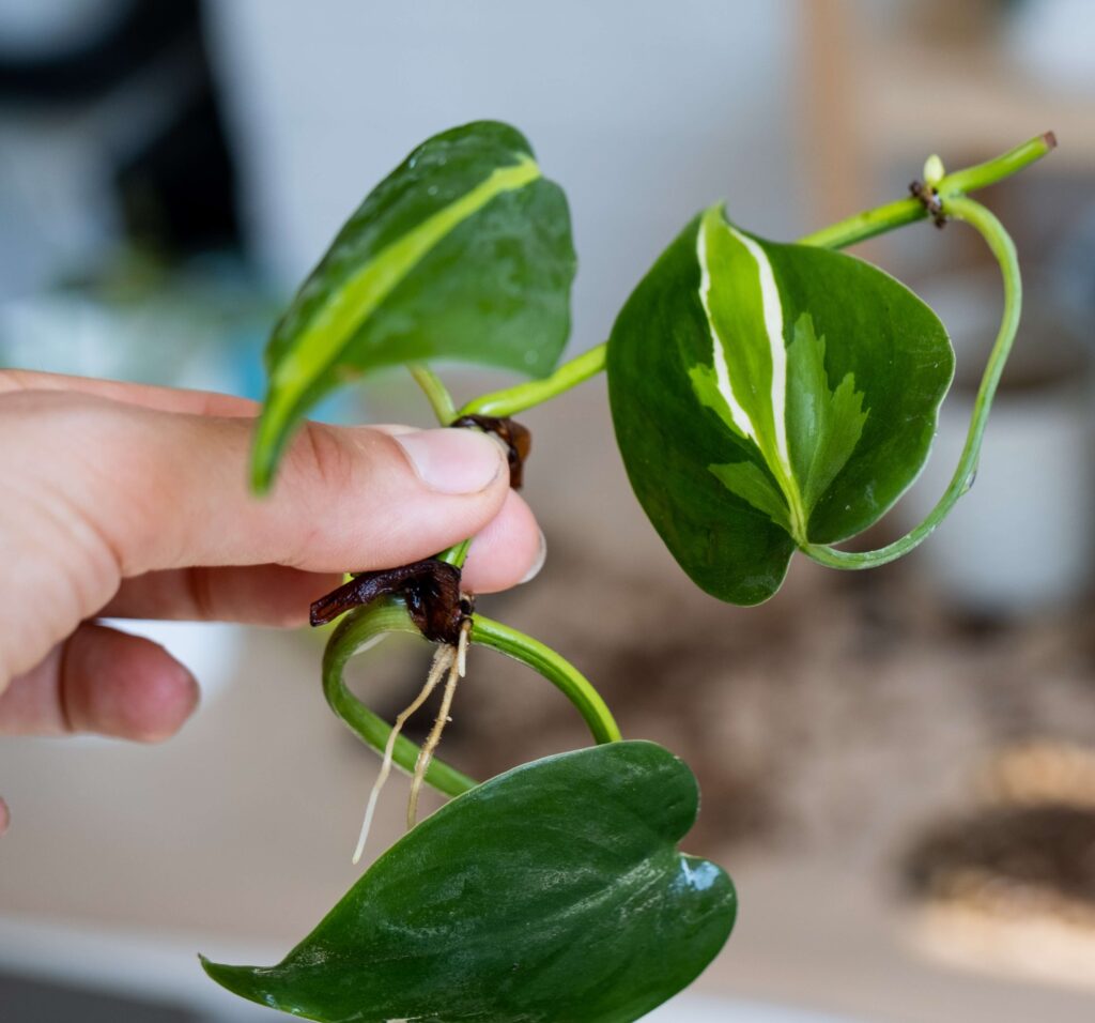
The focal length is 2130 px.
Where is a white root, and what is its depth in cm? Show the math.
Location: (389, 748)
Opposite edges: (354, 863), (446, 645)
Span in the image = sqrt((446 - 354)^2 + (863 - 645)^2) = 237 px
Real span ≈ 3.7 cm
Distance = focal length * real span / span in the image = 2130 * 3.7 / 237 = 33.3 cm
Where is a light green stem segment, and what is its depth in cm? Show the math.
Location: (822, 241)
Opposite edges: (463, 412), (1054, 140)
Span in the image = sqrt((1054 - 463)^2 + (412 - 140)^2) = 651 px
Real span ≈ 10.8 cm
Distance = focal length * real span / span in the image = 2130 * 10.8 / 651 = 35.3 cm
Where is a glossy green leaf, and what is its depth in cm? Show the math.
Location: (769, 400)
Opposite edges: (720, 597), (812, 248)
Span in the image = sqrt((812 - 720)^2 + (597 - 248)^2) = 361 px
Real span ≈ 5.6 cm
Distance = focal length * real span / span in the image = 2130 * 5.6 / 361 = 33.0 cm
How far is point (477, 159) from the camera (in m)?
0.312
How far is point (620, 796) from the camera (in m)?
0.325
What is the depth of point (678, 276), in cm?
32.7
